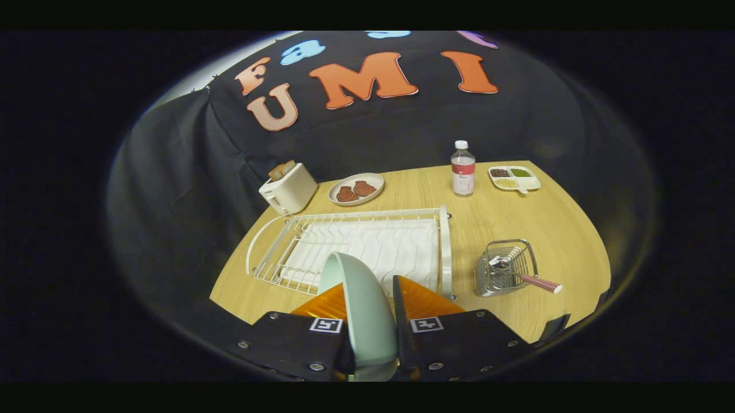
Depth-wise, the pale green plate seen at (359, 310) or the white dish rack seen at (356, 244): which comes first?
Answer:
The pale green plate.
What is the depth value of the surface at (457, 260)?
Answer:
Approximately 36.3 cm.
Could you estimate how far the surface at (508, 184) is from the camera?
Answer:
Approximately 45.7 cm.
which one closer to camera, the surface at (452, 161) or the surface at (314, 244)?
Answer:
The surface at (452, 161).
